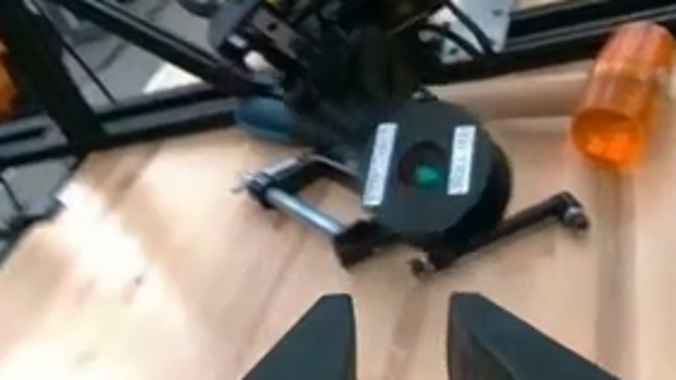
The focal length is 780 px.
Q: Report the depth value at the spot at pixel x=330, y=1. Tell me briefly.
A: The spot at pixel x=330, y=1 appears at a camera distance of 44.3 centimeters.
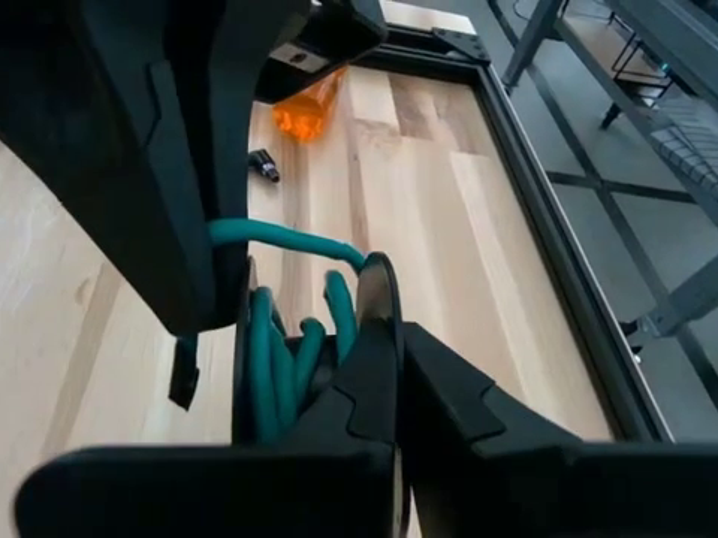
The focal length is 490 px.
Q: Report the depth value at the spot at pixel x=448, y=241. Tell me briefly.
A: The spot at pixel x=448, y=241 appears at a camera distance of 37.7 centimeters.
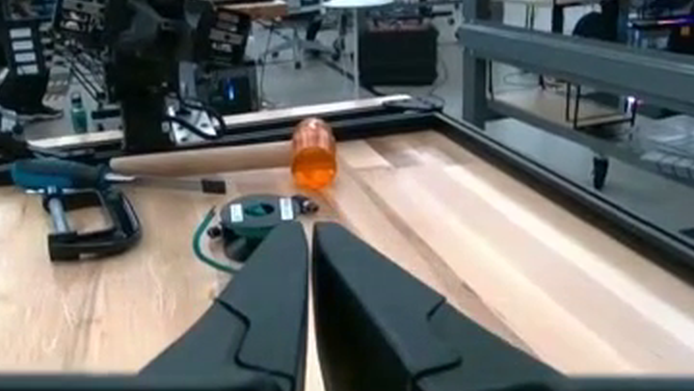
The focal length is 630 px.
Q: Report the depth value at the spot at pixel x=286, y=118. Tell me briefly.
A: The spot at pixel x=286, y=118 appears at a camera distance of 83.6 centimeters.
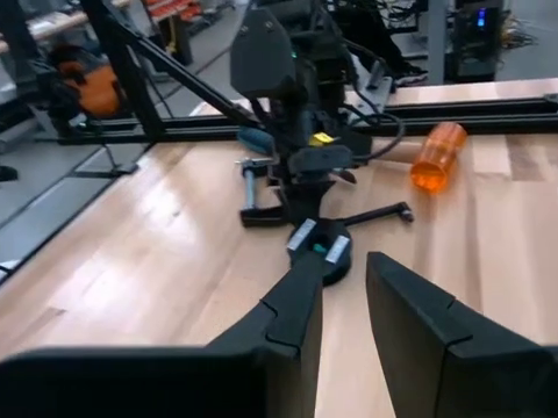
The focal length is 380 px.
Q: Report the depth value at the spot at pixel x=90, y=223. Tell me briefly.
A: The spot at pixel x=90, y=223 appears at a camera distance of 59.5 centimeters.
